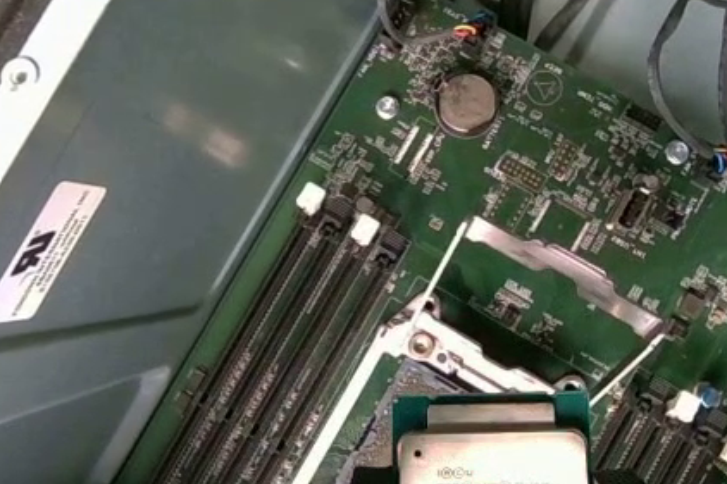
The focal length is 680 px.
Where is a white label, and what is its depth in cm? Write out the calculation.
Pixel: (35, 267)
Edge pixels: (2, 322), (84, 185)
Span in the image = √((84 − 2)² + (322 − 185)²) = 160 px
Physical span ≈ 3.0 cm
Depth = focal length × physical span ÷ span in the image = 680 × 3.0 ÷ 160 = 12.8 cm
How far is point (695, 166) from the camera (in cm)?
23.3
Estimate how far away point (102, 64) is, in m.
0.113
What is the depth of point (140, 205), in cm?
15.3
